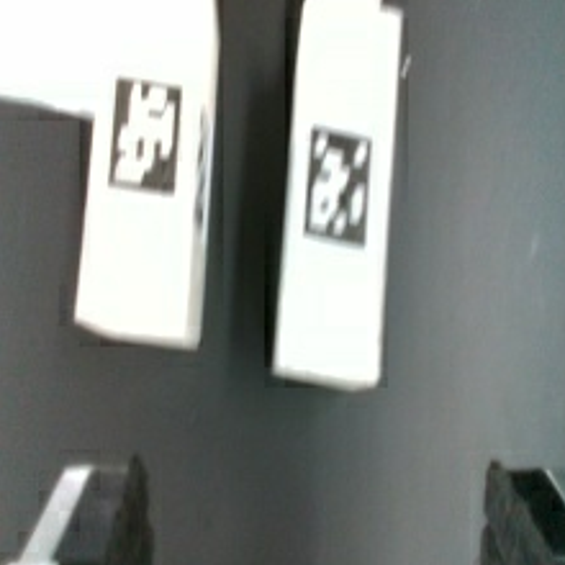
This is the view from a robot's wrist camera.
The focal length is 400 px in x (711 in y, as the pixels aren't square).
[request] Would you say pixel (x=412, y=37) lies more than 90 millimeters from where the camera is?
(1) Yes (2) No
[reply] 1
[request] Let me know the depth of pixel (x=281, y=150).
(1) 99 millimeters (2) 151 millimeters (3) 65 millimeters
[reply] 2
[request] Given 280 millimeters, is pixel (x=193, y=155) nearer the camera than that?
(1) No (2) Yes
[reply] 2
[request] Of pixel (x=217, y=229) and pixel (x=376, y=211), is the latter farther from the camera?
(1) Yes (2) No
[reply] 2
